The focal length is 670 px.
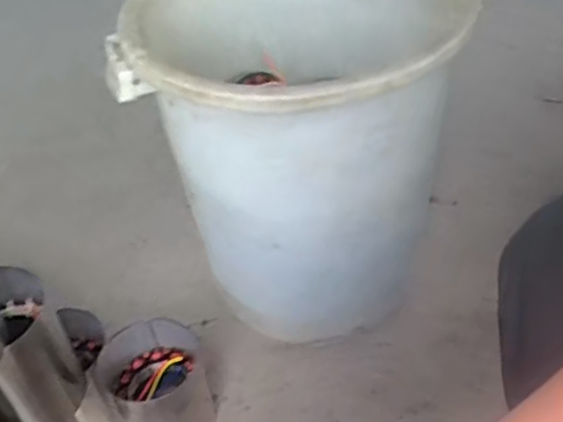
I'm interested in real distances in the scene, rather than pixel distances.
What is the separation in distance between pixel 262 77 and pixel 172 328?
15.47 inches

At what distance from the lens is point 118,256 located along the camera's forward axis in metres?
1.174

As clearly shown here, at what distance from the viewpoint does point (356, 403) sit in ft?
3.104

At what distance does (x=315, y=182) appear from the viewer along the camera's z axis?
722mm

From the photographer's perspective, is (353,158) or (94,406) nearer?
(353,158)

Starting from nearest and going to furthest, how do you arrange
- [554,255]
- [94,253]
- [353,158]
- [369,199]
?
[554,255], [353,158], [369,199], [94,253]

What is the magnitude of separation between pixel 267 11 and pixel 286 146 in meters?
0.419

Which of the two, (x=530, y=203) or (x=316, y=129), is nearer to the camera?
(x=316, y=129)

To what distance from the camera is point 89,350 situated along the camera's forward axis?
93.0 cm

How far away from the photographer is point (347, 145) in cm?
69.8

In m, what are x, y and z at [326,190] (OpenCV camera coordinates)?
(0.050, -0.022, 0.737)

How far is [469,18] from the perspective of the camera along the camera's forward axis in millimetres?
846

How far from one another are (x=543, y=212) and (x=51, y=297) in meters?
0.892

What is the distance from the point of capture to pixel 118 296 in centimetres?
119.2

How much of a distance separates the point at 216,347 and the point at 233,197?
0.302m

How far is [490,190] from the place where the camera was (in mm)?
1204

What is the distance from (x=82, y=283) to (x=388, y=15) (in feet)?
2.290

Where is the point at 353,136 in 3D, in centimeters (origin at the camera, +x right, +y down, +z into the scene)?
(7.4, -7.8, 69.0)

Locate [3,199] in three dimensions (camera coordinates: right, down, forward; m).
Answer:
(-0.542, -0.023, 1.313)

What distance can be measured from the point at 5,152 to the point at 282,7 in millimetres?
650

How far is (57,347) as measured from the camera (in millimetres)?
754

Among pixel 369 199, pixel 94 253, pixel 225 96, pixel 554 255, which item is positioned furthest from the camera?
pixel 94 253

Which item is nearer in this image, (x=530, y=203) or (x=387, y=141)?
(x=387, y=141)
